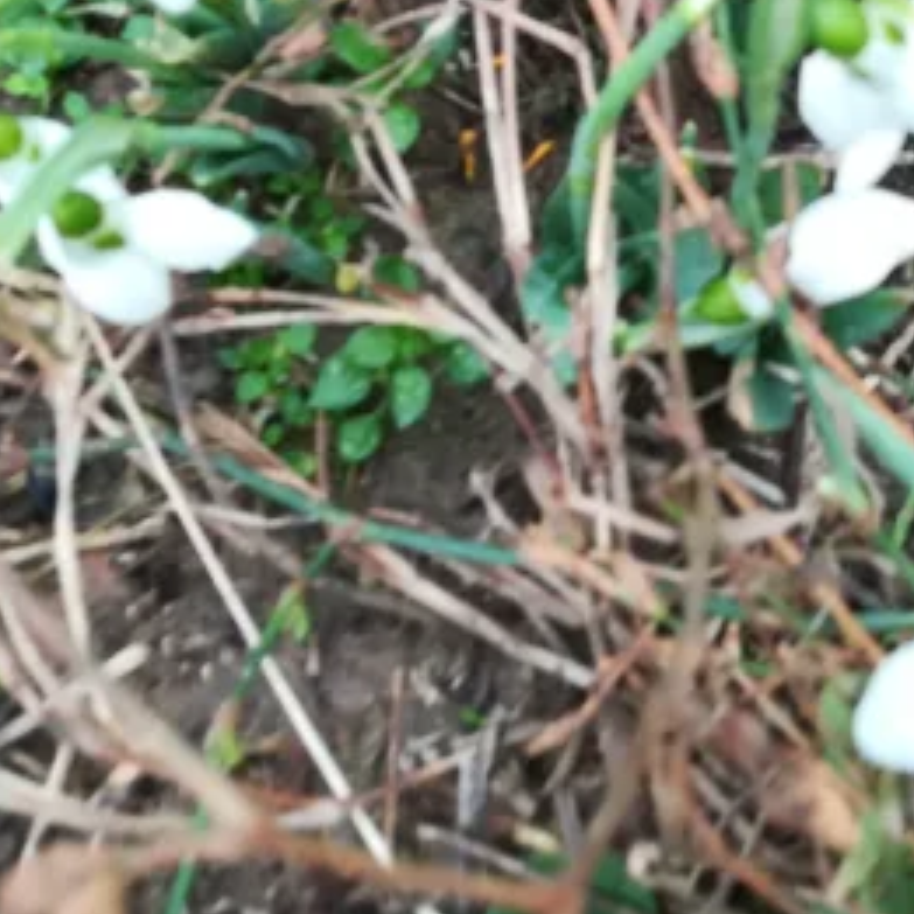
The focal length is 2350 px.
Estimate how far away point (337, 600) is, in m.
0.339
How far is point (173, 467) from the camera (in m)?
0.344
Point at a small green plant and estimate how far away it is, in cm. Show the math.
Position in the image: (344, 386)
Edge pixels: (236, 397), (485, 369)
Span in the image = sqrt((485 - 236)^2 + (397 - 369)^2) = 251 px
Physical span: about 3.7 cm
Distance from the camera = focal length * physical span / span in the image = 2350 * 3.7 / 251 = 34.6 cm
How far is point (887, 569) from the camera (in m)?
0.329
